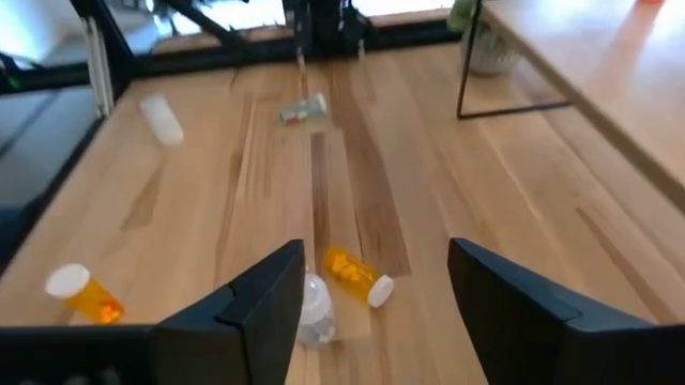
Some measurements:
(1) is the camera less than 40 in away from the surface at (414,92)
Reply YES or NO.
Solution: YES
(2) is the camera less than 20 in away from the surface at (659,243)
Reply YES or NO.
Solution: YES
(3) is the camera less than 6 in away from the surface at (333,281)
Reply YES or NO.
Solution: NO
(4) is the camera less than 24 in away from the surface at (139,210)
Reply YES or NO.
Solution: YES
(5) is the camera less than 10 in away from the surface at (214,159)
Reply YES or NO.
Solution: NO
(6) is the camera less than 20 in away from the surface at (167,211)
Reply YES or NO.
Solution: YES
